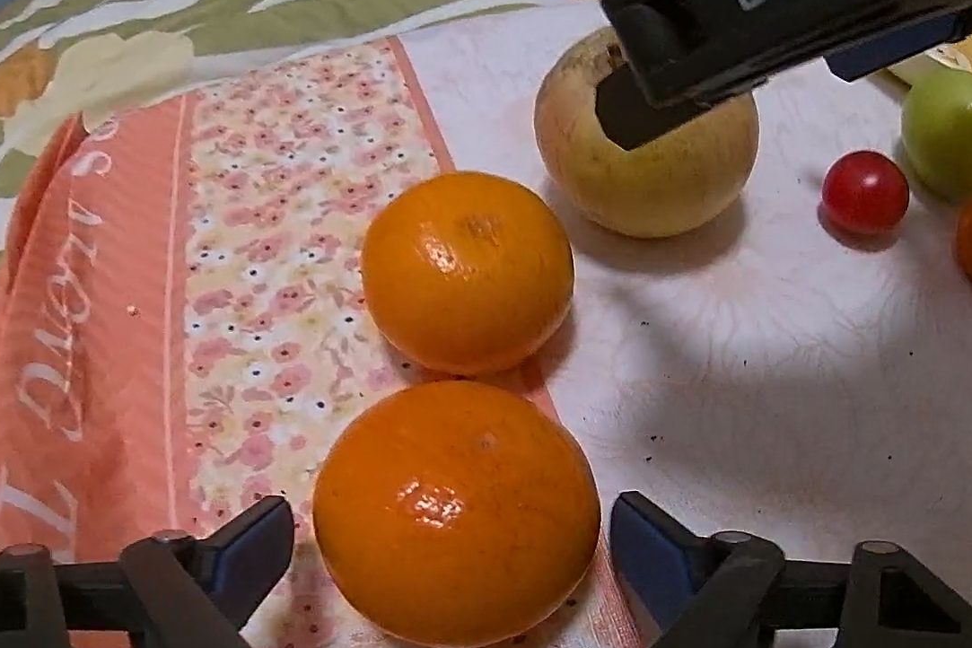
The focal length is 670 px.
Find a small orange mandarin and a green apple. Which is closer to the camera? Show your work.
Small orange mandarin: pixel (456, 507), depth ≈ 12.3 cm
Green apple: pixel (959, 122), depth ≈ 18.4 cm
Comparison: 12.3 < 18.4
Closer to the camera: small orange mandarin
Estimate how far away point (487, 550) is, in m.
0.122
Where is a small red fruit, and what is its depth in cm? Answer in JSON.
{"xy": [865, 191], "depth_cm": 19.3}
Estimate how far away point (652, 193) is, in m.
0.184
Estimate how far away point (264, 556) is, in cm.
12.7
